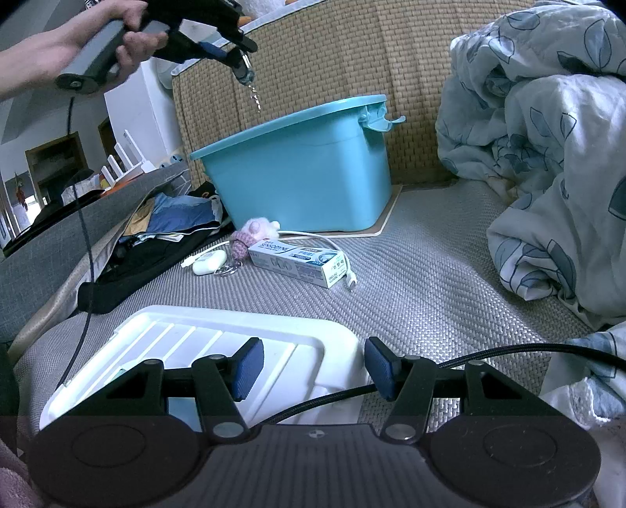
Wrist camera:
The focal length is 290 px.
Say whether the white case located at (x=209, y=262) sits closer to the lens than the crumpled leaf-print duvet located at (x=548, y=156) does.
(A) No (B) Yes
A
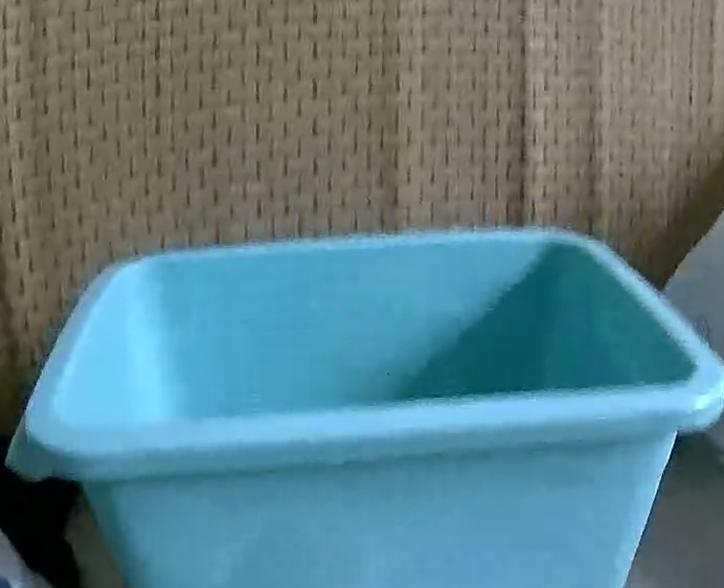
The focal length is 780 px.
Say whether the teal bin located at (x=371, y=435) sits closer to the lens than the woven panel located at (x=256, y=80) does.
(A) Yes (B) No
A
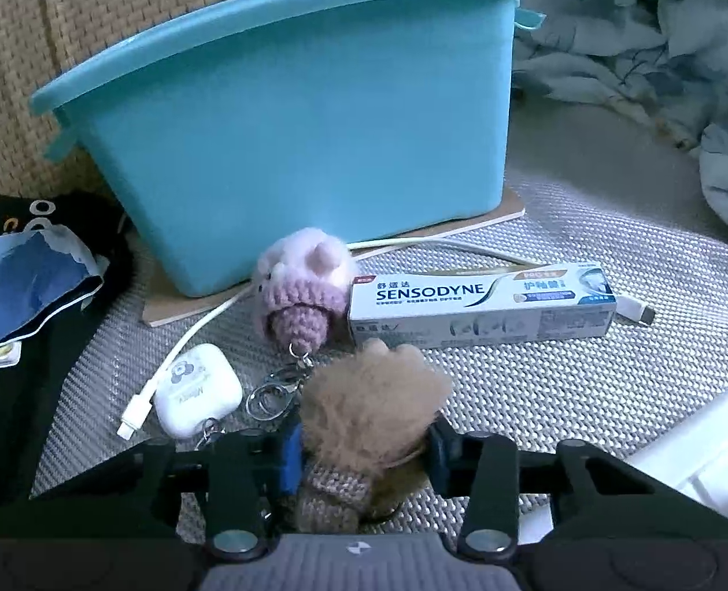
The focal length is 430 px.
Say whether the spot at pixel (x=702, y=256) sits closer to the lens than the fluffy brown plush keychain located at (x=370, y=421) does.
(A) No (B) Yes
A
